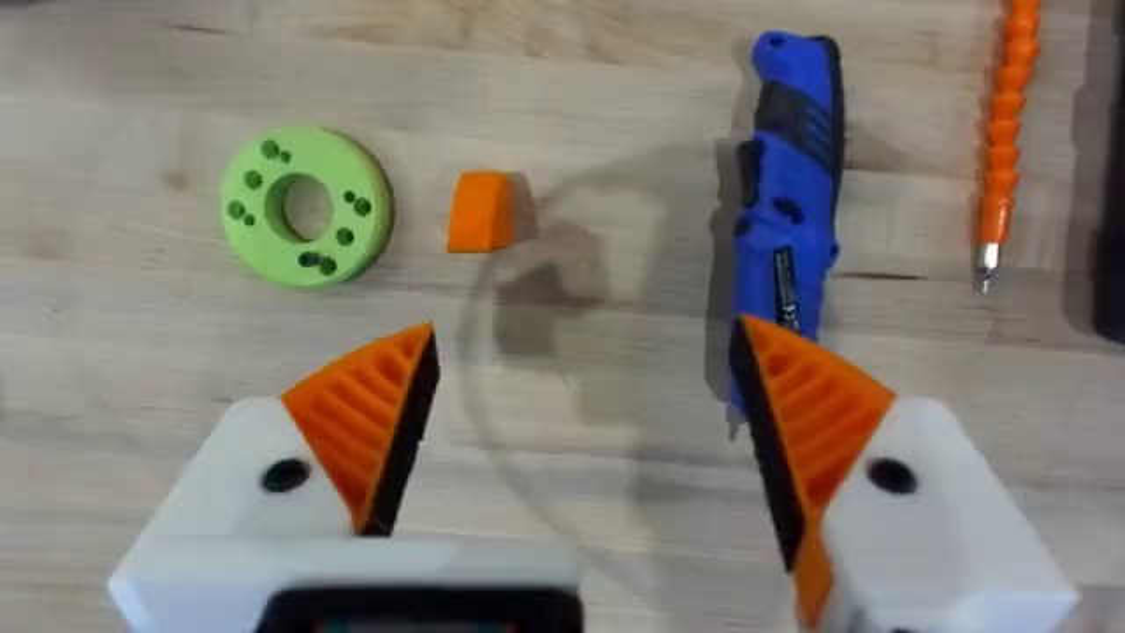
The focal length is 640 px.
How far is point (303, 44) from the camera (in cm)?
35.7
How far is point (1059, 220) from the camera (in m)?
0.361
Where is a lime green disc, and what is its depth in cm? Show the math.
Position in the image: (294, 152)
Endpoints: (222, 207), (389, 207)
Span in pixels = 389 - 222 = 167 px
Actual span ≈ 9.1 cm
Distance = focal length · actual span / span in pixels = 640 · 9.1 / 167 = 34.9 cm
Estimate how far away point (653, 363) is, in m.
0.376
